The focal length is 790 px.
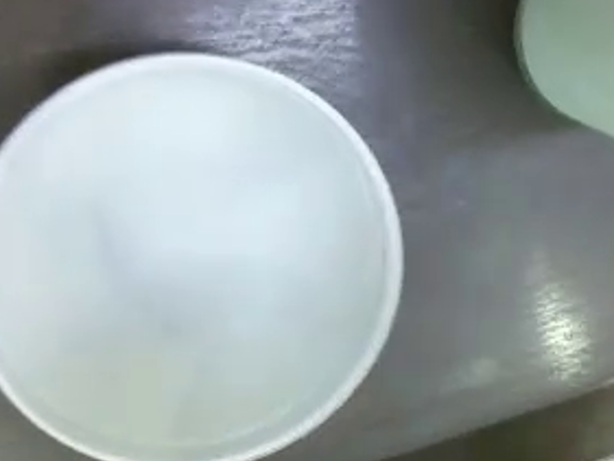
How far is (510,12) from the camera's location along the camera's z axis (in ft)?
0.851

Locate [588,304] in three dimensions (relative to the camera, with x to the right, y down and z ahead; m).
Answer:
(0.112, 0.028, 0.300)

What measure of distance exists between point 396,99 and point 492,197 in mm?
51

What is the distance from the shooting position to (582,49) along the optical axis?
8.55 inches

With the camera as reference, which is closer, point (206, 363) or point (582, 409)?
point (206, 363)

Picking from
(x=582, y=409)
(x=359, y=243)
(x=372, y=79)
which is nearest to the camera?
(x=359, y=243)

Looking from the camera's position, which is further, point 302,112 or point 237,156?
point 237,156

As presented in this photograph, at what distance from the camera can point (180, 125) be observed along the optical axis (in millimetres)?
232

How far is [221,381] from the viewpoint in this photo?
23.8cm

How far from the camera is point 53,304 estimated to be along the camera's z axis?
0.727 feet

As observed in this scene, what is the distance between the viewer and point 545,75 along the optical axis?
0.253 m

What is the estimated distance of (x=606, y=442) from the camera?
0.297 meters

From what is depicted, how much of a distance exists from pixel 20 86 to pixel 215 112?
2.42 inches

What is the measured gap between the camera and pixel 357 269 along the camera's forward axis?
231mm

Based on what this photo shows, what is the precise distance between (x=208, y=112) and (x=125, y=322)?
6.8 centimetres

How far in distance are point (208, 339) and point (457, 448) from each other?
0.386 ft

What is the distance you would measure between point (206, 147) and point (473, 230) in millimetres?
101

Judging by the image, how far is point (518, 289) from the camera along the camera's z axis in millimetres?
290

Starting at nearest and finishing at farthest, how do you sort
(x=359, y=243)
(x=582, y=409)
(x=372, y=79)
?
(x=359, y=243)
(x=372, y=79)
(x=582, y=409)

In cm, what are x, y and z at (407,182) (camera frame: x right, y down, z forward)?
(3.4, -1.7, 26.8)

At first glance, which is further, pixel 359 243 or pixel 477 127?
pixel 477 127

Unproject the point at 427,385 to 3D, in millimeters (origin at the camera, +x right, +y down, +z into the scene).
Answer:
(45, 58, 294)

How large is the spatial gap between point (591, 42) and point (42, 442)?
0.221 meters
